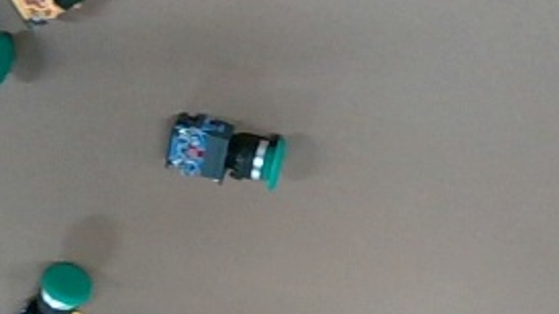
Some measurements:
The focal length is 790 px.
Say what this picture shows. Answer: Several push-button switches with green caps are scattered on a plain greyish-brown surface.
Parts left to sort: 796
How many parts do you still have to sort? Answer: I still have 796 parts to sort.
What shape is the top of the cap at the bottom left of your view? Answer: Round, like a disc
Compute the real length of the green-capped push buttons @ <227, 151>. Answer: 0.081 m.
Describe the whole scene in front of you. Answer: You are looking at a plain greyish-brown surface with a few small parts spread across it. One lies on its side near the middle, with a blue and dark body, a black neck and a green cap, while others are partly cut off along the left side. The right side of the surface is empty.
